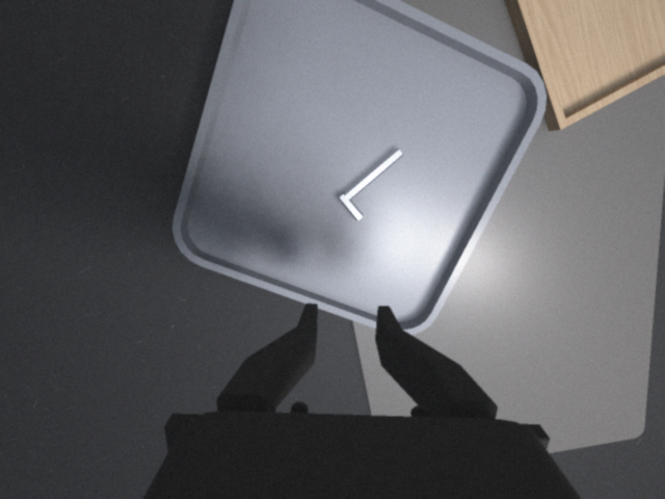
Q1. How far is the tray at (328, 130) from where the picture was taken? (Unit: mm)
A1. approximately 201 millimeters

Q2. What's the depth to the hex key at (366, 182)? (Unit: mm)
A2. approximately 205 millimeters

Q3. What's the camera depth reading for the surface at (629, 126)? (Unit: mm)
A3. approximately 207 millimeters

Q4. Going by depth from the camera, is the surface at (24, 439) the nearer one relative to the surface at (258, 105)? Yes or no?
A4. no

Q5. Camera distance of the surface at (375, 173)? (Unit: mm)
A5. approximately 203 millimeters

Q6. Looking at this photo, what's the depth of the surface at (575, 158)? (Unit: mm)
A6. approximately 212 millimeters

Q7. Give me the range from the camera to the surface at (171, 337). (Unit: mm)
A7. approximately 243 millimeters

